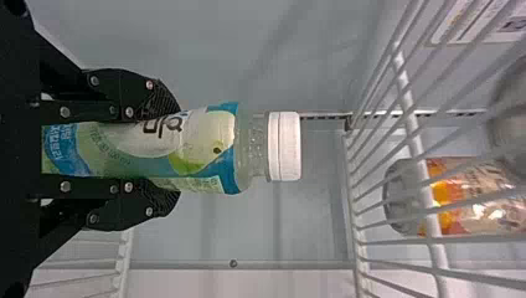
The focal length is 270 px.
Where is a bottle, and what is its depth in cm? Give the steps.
Location: (201, 149)
Endpoints: (171, 114), (171, 189)
Size in the image = 189 - 114 = 75 px
Physical size ~ 4.3 cm
Depth = focal length * physical size / size in the image = 270 * 4.3 / 75 = 15.5 cm
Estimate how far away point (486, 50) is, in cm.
24.7
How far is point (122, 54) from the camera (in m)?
0.248
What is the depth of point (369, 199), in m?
0.342
